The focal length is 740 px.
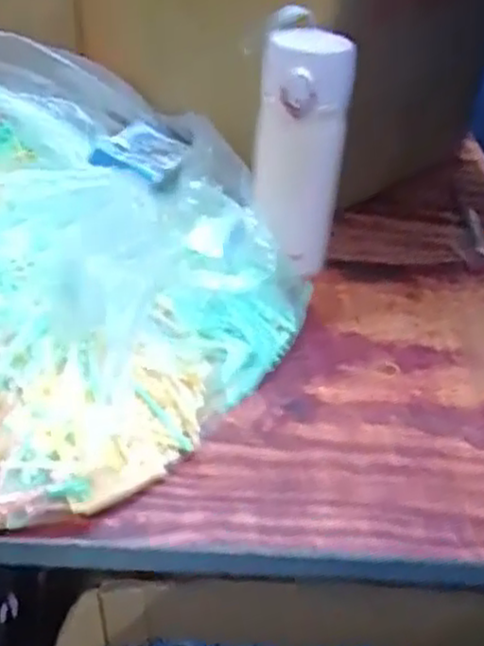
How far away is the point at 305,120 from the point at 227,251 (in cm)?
10.8

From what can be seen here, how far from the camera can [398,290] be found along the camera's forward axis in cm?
60.9

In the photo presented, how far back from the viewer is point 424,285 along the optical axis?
24.48 inches

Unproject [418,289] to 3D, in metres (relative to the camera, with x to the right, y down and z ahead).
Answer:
(0.146, -0.027, 0.613)

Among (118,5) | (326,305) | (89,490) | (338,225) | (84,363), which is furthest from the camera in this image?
(118,5)

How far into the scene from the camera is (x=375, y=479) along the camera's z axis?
467 mm

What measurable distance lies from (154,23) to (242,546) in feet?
2.73

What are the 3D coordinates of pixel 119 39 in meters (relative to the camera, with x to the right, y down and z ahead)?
(-0.174, -0.401, 1.065)

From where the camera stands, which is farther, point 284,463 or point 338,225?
point 338,225

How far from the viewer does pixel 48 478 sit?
1.355 feet

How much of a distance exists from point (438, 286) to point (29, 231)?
334 mm

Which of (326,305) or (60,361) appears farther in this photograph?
(326,305)

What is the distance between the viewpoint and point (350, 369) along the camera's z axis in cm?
53.9

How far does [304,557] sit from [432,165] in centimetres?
48.1

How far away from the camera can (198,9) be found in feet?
3.35

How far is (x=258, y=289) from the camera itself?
1.730 feet

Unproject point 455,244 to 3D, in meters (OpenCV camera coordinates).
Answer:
(0.194, -0.071, 0.677)

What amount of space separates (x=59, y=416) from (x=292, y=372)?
6.89 inches

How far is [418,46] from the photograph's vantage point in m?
0.65

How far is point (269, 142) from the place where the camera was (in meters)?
0.54

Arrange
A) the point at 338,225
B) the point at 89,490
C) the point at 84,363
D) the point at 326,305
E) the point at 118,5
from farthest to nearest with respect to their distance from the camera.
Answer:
the point at 118,5 > the point at 338,225 > the point at 326,305 > the point at 84,363 > the point at 89,490

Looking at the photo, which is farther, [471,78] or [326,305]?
[471,78]

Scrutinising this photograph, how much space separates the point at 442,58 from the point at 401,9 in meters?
0.10
